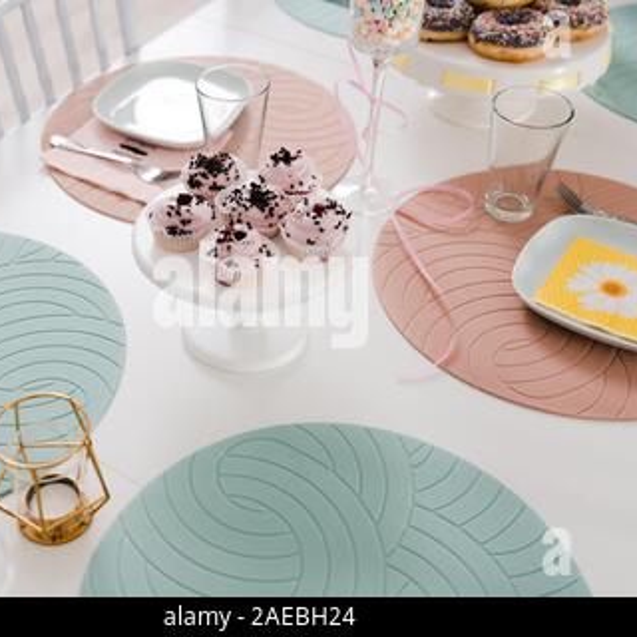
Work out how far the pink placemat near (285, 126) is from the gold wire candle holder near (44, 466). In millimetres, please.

Best guess: 569 mm.

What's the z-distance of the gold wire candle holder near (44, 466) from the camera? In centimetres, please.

Approximately 102.6 cm.

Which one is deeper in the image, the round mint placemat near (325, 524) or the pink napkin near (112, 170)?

The pink napkin.

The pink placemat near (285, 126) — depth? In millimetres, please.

Depth: 1458 mm.

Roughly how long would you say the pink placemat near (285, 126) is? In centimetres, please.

I'd guess 33.2 cm.

